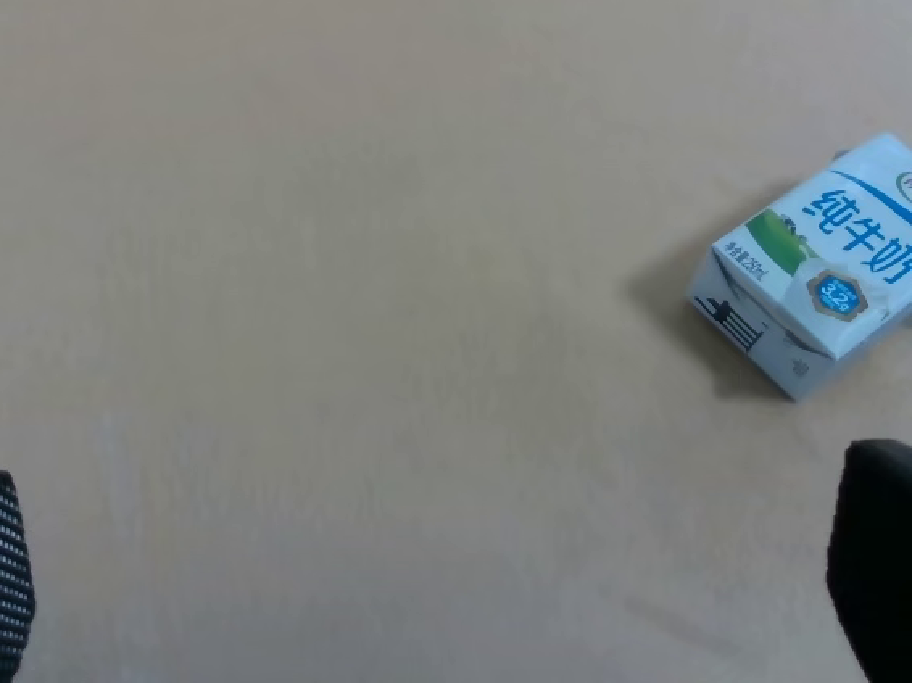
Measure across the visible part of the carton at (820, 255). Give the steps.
Physical size ≈ 6.6 cm
Opposite edges: (781, 198), (878, 338)
Size in the image = √((878 - 781)² + (338 - 198)²) = 170 px
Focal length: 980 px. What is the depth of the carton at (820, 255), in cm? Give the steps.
Distance = focal length · physical size / size in the image = 980 · 6.6 / 170 = 38.0 cm
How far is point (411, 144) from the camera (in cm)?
47.2
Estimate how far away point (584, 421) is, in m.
0.391
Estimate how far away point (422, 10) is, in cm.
52.3
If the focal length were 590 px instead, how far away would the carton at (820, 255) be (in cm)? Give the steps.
Distance = focal length · physical size / size in the image = 590 · 6.6 / 170 = 22.9 cm
